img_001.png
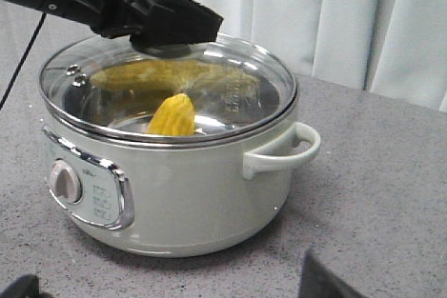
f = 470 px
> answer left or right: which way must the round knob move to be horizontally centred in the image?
right
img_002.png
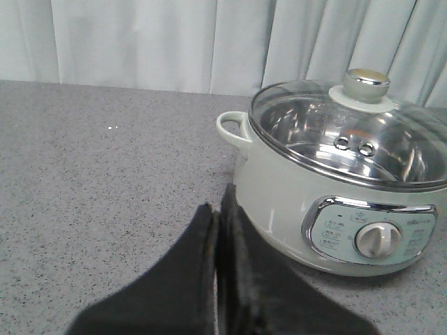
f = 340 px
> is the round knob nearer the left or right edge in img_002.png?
right
